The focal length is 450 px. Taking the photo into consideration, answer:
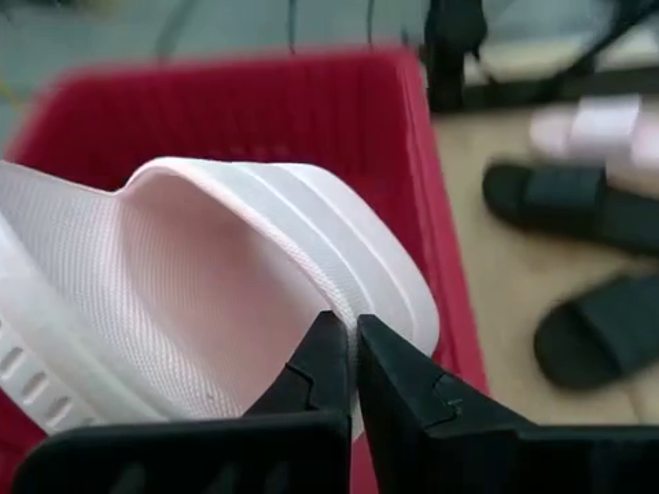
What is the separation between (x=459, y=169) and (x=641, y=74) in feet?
1.106

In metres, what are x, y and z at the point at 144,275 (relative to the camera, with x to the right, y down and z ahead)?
(-0.058, 0.009, 0.136)

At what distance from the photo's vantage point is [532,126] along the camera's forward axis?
654mm

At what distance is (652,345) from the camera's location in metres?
0.415

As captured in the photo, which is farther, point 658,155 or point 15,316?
point 658,155

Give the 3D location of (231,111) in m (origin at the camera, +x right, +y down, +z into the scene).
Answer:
(-0.128, -0.175, 0.574)

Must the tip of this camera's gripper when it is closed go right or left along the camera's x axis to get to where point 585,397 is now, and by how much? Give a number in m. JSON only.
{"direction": "right", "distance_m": 0.247}

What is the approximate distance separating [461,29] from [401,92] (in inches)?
9.70

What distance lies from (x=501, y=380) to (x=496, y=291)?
10.9cm

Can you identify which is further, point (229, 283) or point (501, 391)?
point (501, 391)

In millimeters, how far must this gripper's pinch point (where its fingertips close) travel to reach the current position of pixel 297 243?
25

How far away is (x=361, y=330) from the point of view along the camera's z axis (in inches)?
3.72

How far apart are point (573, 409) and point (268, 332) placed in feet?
1.361

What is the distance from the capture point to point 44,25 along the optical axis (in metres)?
3.391

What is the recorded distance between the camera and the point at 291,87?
546 millimetres

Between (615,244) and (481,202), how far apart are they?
0.545 feet

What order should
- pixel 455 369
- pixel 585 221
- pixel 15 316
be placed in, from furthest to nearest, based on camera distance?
pixel 585 221, pixel 455 369, pixel 15 316

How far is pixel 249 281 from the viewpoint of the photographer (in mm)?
148

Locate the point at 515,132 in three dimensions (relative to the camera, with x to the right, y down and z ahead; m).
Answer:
(0.283, -0.175, 0.689)

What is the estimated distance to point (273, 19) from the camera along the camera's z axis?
284.3cm

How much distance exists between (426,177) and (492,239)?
23.7cm

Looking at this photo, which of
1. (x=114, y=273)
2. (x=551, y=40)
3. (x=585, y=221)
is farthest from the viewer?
(x=551, y=40)

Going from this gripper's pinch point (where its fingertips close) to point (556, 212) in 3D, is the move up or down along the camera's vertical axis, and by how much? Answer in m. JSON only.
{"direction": "up", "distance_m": 0.061}

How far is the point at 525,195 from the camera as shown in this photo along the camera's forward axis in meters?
0.557

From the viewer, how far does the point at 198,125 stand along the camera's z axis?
1.930 feet

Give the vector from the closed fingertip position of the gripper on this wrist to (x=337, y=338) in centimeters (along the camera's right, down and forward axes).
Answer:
(-0.4, -0.2, -2.1)

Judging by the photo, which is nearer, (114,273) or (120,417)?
(120,417)
